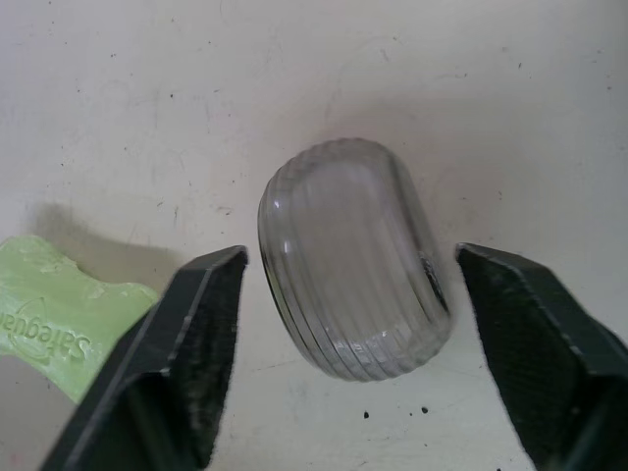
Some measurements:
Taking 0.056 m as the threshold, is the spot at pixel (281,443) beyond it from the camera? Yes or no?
Yes
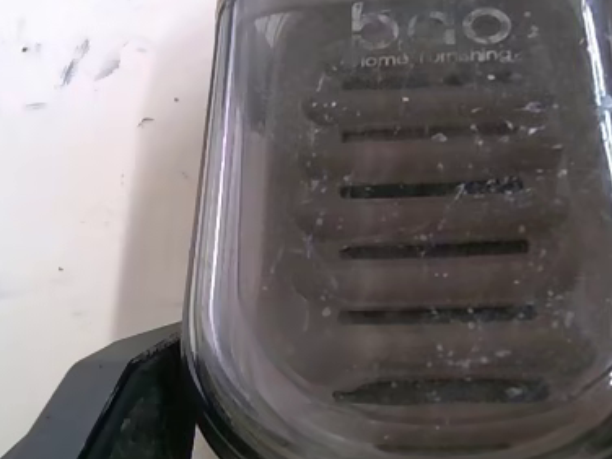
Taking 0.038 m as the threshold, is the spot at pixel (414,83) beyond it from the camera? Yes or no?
Yes
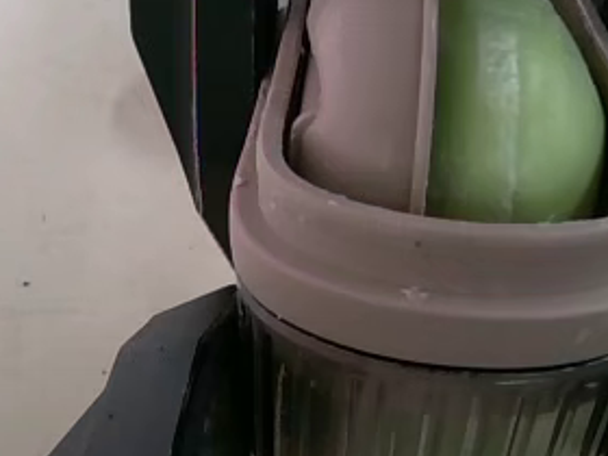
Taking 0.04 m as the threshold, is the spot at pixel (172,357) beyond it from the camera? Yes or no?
Yes
